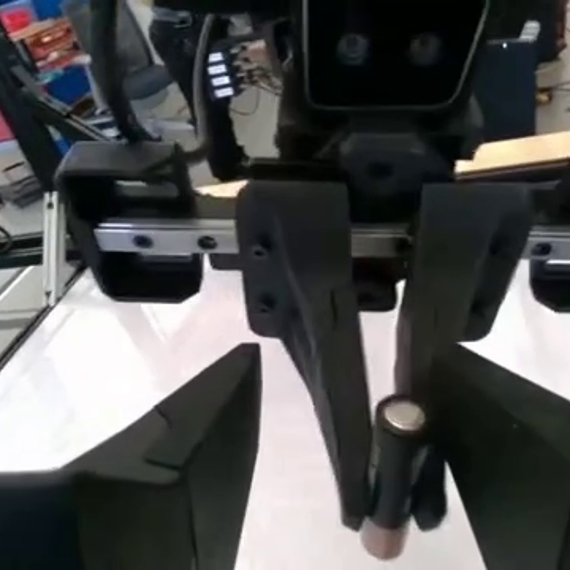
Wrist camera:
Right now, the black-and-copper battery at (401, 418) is 2 cm from the gripper tips.
